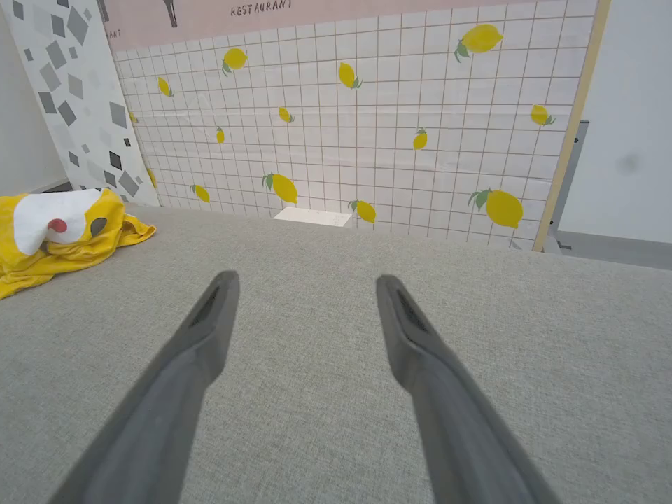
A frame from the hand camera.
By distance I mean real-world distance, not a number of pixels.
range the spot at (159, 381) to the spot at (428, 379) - 53 mm.
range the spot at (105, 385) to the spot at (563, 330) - 343 mm.
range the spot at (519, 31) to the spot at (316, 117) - 447 mm.
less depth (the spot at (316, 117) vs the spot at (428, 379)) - The spot at (428, 379).
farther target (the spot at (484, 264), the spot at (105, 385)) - The spot at (484, 264).
